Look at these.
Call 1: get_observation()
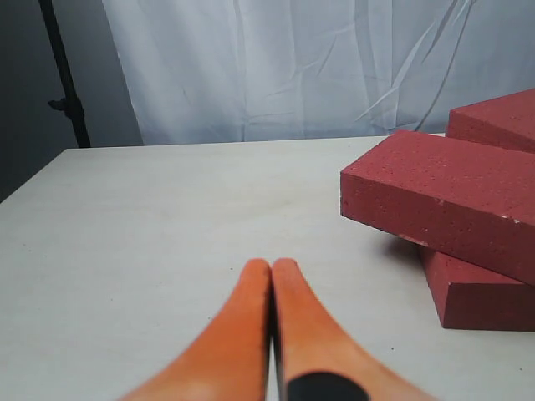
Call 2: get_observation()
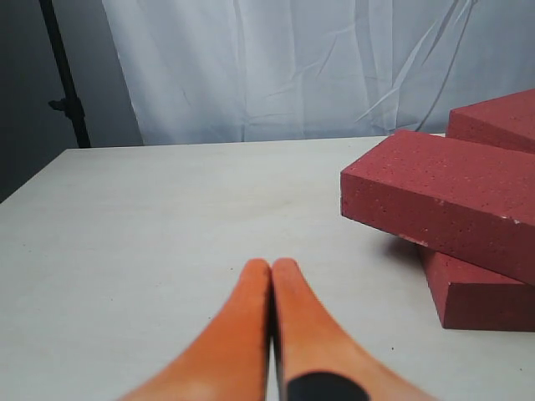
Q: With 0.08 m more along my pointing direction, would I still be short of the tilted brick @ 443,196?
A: Yes
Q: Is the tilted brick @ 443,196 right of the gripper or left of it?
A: Right
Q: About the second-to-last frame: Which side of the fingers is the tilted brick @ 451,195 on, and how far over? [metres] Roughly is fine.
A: Right: 0.14 m
